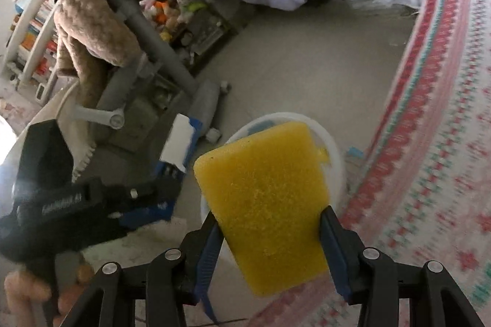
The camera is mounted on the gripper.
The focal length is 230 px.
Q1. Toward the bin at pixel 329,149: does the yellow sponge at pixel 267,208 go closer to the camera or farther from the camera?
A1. farther

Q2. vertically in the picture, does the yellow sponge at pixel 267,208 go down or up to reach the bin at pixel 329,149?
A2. up

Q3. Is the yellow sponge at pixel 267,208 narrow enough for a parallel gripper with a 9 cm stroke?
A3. Yes

